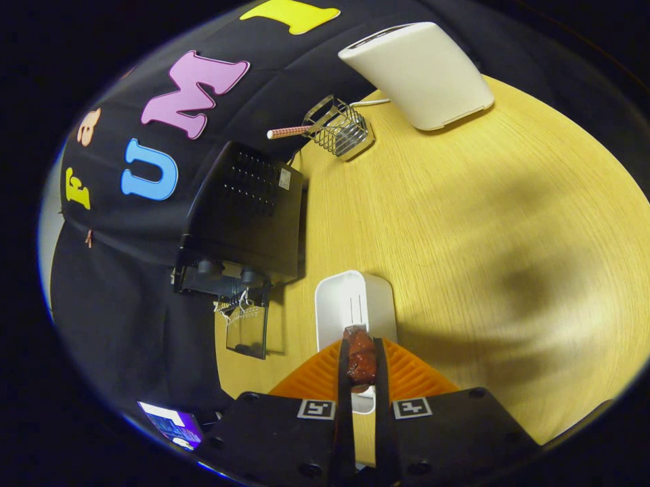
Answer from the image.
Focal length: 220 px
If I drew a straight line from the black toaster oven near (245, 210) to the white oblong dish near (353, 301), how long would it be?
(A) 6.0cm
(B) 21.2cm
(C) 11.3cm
B
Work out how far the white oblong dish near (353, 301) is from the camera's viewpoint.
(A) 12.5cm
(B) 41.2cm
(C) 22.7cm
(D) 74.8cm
C
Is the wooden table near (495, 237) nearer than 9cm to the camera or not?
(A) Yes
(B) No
B
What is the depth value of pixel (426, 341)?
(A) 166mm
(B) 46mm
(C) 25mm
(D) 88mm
A
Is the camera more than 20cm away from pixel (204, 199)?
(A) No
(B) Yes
B
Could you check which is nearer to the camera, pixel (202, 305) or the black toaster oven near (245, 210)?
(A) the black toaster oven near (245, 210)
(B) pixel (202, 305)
A
